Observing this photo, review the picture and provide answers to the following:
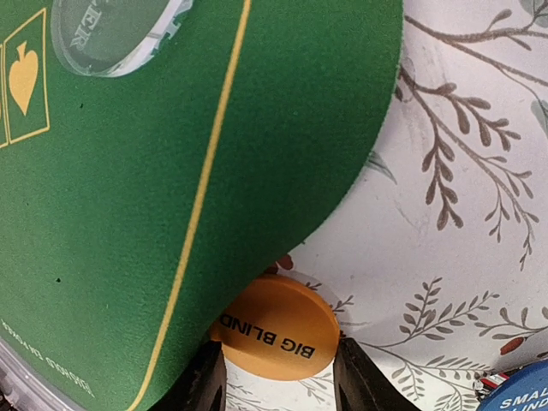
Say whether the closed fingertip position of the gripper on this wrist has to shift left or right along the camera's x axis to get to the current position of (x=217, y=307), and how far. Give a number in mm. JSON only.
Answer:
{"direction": "left", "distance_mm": 21}

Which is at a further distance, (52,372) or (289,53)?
(52,372)

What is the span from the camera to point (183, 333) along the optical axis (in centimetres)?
10.2

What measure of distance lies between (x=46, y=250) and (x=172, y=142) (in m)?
0.101

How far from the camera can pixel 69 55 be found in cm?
7.8

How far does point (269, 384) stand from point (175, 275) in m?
0.063

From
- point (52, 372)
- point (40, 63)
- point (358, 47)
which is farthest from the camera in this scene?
point (52, 372)

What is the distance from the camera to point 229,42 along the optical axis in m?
0.067

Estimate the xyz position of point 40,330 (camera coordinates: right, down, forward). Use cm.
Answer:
(-16.6, 8.9, 14.7)

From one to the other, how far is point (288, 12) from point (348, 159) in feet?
0.134

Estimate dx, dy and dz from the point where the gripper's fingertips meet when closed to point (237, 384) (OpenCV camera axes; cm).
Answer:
(-1.8, 2.8, 1.9)

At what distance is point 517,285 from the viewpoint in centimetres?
7.1

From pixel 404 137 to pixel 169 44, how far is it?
0.068 metres

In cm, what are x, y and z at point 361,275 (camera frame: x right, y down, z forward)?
(2.6, 2.1, 8.3)

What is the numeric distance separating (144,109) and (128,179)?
0.077 ft

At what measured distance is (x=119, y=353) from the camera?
119 mm

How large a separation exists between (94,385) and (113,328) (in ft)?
0.285

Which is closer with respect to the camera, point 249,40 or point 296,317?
point 249,40

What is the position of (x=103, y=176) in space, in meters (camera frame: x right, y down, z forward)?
(-0.060, -0.009, 0.089)

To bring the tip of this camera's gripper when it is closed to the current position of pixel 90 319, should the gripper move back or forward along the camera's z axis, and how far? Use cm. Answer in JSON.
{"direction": "forward", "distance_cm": 2.5}

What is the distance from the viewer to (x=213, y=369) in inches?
3.27

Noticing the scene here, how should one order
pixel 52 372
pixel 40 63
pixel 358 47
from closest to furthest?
1. pixel 358 47
2. pixel 40 63
3. pixel 52 372

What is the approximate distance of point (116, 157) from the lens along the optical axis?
0.281 ft

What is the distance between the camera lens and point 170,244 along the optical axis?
9.0 centimetres

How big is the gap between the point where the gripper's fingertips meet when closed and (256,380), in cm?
2.8

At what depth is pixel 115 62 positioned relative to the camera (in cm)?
7.5
